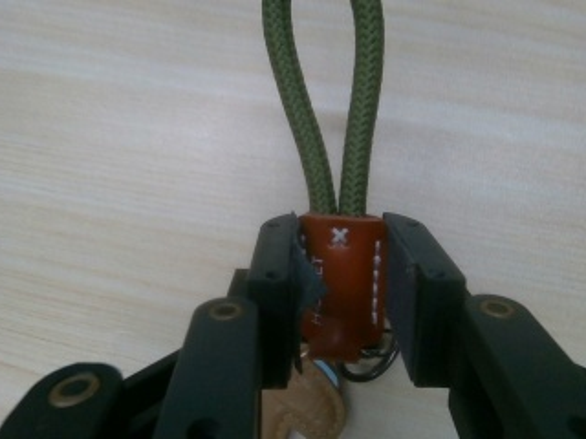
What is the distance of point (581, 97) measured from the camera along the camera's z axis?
137mm

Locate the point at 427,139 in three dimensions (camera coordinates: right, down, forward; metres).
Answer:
(0.050, -0.029, 0.145)

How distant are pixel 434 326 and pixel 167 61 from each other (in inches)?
5.91

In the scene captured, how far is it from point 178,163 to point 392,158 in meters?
0.09

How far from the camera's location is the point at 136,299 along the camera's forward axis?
0.16m

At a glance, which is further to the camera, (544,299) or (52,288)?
(52,288)

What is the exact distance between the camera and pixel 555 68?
14.0cm

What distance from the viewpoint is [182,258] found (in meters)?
0.16

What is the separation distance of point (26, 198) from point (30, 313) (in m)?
0.05

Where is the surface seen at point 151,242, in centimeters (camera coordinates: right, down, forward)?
(-5.6, 0.9, 16.0)

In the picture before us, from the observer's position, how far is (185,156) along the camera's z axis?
162 mm

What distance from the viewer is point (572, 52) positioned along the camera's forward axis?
0.458ft

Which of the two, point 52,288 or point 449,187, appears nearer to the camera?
point 449,187

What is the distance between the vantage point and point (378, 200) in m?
0.15

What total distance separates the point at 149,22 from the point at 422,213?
0.14 m

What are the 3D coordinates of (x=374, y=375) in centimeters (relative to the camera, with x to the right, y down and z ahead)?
(2.9, 5.6, 14.0)

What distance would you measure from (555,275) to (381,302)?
0.08 m

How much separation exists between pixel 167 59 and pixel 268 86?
0.05 metres

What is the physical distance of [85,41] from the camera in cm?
17.5

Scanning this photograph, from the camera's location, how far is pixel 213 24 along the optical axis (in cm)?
16.6

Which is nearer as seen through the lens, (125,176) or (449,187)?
(449,187)
